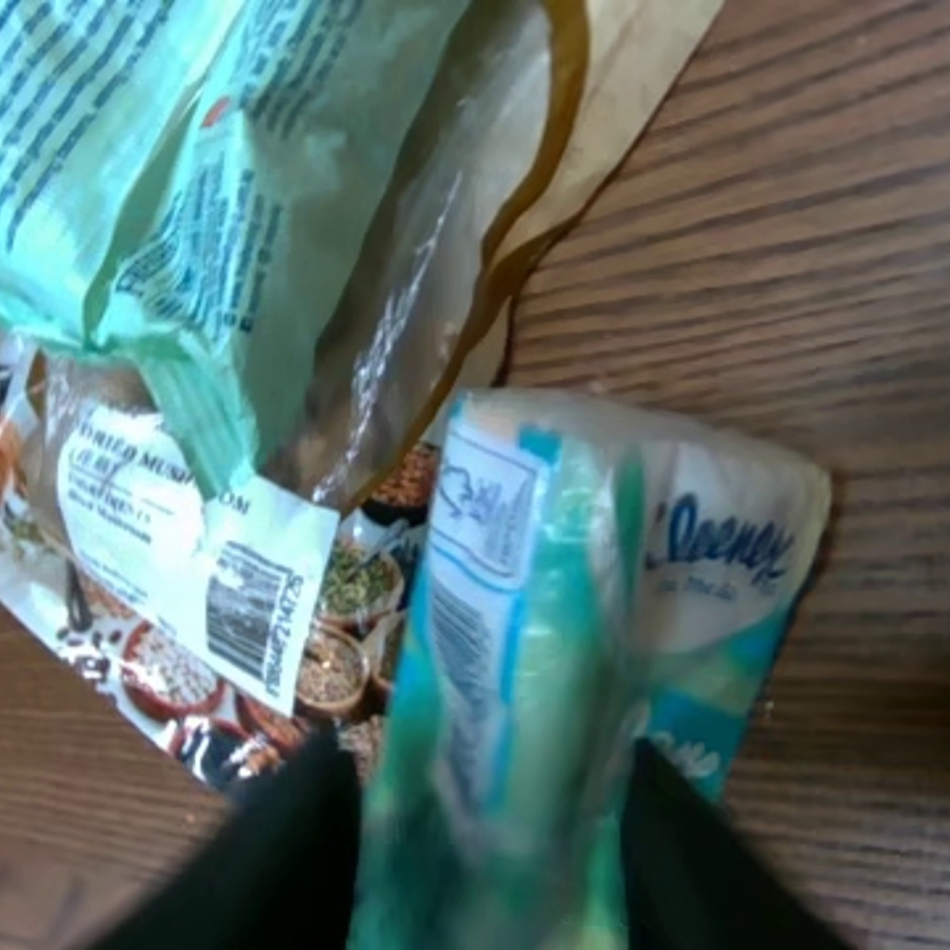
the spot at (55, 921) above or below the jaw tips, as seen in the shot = below
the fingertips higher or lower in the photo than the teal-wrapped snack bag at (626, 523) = lower
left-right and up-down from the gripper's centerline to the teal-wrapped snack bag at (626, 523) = right: 1.4 cm, up: 3.5 cm
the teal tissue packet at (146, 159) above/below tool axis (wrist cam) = up: 6.0 cm
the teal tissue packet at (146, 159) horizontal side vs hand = left
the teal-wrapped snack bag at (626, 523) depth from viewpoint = 7.5 cm
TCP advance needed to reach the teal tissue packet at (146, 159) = 4.8 cm
